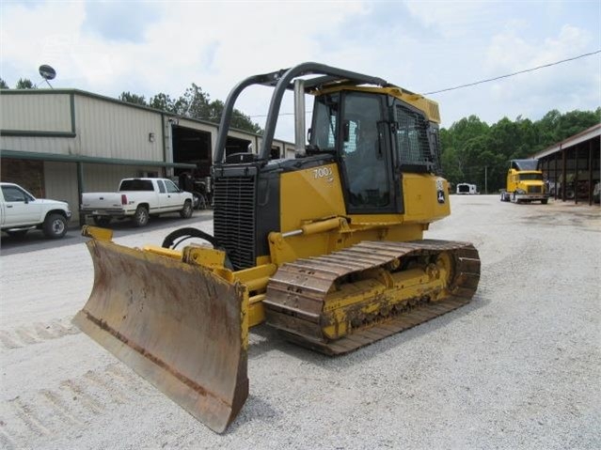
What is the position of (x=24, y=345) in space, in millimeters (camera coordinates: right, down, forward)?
(-2789, 1218, 4891)

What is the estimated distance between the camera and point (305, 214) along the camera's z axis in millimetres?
5336

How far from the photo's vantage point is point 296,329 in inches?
173

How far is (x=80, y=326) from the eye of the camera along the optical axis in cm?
539

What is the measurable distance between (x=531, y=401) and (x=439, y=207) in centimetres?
366

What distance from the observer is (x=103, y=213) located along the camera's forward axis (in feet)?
53.6

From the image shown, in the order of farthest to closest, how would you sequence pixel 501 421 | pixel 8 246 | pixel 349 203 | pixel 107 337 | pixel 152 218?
pixel 152 218
pixel 8 246
pixel 349 203
pixel 107 337
pixel 501 421

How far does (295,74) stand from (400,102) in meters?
1.76

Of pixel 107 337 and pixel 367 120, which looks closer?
pixel 107 337

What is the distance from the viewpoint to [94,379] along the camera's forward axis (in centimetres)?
405

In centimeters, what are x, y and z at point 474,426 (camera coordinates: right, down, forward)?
(116, 135, 321)

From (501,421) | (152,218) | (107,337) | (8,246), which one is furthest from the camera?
(152,218)

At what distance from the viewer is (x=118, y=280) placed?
17.2ft

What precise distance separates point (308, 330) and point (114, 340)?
199 centimetres

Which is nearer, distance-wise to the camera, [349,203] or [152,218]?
[349,203]

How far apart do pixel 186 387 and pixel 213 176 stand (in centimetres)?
265

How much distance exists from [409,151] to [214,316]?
374cm

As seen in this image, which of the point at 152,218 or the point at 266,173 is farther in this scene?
the point at 152,218

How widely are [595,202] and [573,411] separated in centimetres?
3073

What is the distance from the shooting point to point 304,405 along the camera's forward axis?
3553 mm

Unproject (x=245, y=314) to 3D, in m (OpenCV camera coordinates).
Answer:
(-0.40, 0.64, 3.45)

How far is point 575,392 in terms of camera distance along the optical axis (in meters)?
3.72

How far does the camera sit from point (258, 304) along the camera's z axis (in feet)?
15.2
